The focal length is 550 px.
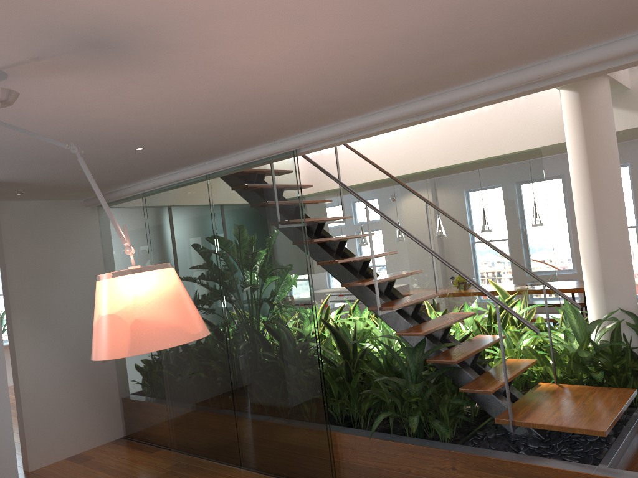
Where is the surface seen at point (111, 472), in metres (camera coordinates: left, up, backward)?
(1.69, -1.90, -4.50)

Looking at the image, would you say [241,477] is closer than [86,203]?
Yes

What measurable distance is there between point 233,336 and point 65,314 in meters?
1.93

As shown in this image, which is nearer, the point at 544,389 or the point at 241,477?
the point at 544,389

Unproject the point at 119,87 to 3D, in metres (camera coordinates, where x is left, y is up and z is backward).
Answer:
(0.78, 0.60, -2.17)

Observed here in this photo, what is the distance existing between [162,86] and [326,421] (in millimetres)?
2417

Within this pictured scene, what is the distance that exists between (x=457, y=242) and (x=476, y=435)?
8.25ft

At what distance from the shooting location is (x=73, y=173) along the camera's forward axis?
3885 millimetres

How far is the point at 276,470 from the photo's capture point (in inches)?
157

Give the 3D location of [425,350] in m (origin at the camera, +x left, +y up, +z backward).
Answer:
(-0.71, -0.75, -3.71)

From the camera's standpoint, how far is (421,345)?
3.63 meters

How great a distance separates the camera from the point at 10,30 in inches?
61.7

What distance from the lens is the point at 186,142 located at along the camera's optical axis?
3320 mm

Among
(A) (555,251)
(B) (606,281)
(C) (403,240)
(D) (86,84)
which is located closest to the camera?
(D) (86,84)

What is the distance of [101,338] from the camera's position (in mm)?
1559

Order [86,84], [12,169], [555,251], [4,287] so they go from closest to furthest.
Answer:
[86,84], [12,169], [4,287], [555,251]

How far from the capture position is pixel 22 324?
4820mm

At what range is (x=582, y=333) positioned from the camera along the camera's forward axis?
385cm

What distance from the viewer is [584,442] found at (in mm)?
3094

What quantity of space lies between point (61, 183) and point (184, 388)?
75.8 inches

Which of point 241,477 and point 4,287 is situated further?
point 4,287

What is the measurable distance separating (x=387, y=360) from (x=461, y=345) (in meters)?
0.59

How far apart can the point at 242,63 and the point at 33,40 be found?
707mm
